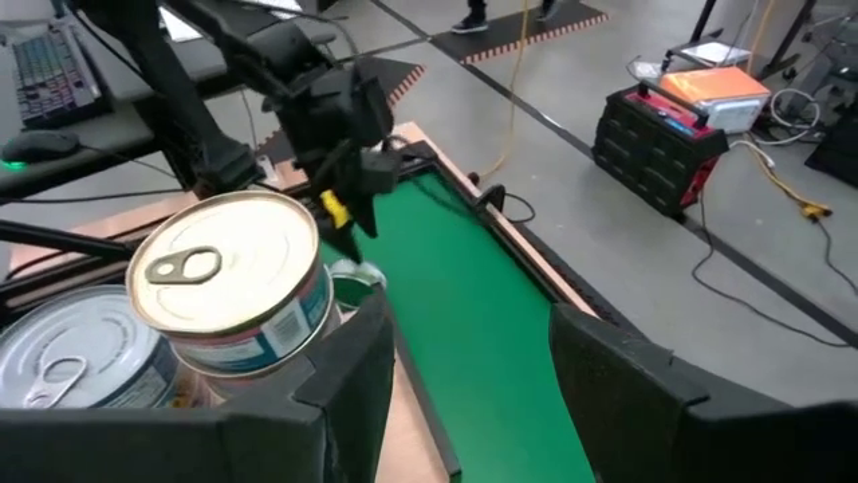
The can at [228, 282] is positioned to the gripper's left.
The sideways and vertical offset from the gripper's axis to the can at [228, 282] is 0.105 m to the left and 0.030 m down.
